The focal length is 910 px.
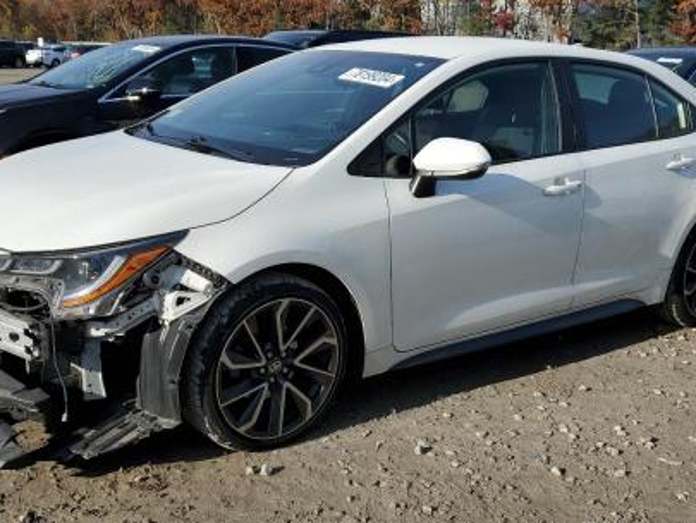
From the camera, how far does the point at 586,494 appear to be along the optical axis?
11.5ft

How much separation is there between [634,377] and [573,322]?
432 mm

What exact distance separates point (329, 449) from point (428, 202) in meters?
1.15

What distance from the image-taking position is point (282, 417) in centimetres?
371

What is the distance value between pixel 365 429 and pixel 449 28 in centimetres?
5086

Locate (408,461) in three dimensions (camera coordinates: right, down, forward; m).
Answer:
(0.25, 0.82, 3.68)

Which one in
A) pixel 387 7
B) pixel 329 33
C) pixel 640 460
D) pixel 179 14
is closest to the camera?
pixel 640 460

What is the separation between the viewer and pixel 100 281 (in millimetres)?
3234

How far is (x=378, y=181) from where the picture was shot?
3888 mm

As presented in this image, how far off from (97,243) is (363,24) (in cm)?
5461

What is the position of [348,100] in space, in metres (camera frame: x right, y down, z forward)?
(0.00, -0.74, 4.20)

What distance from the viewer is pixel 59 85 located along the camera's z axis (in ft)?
25.5

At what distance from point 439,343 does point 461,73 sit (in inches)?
49.4

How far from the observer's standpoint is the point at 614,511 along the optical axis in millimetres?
3382

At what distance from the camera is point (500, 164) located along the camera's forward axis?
14.2 ft

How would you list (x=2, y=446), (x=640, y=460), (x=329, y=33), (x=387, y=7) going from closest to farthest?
(x=2, y=446) → (x=640, y=460) → (x=329, y=33) → (x=387, y=7)

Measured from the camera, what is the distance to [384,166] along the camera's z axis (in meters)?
3.92

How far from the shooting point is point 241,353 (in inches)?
139

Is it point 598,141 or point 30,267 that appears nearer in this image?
point 30,267

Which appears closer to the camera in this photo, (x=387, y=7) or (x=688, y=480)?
(x=688, y=480)

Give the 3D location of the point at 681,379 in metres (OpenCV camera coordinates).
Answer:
(1.75, 0.62, 4.77)

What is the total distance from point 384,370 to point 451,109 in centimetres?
124

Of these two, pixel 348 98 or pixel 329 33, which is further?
pixel 329 33
